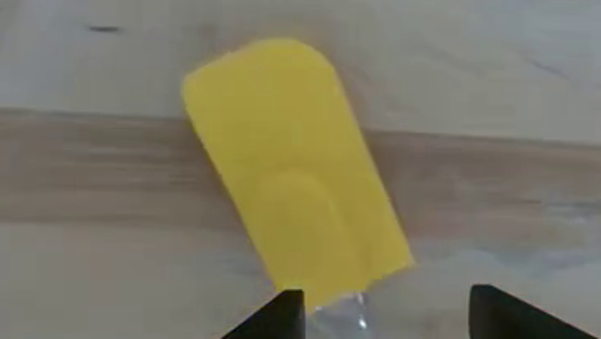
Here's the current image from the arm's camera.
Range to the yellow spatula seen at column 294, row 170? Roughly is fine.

Maybe 12 centimeters.

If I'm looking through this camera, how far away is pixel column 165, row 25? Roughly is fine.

The camera is 12 centimeters from pixel column 165, row 25.

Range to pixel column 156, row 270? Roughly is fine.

That's 13 centimeters.

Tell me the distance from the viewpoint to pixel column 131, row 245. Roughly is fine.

13 centimeters from the camera.

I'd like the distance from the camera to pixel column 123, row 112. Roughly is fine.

Pixel column 123, row 112 sits about 12 centimeters away.

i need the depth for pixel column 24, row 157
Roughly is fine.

I'd say 12 centimeters.

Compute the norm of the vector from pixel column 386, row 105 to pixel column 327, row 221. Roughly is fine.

Straight line: 3 centimeters.

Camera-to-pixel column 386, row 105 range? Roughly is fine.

It's about 12 centimeters away.

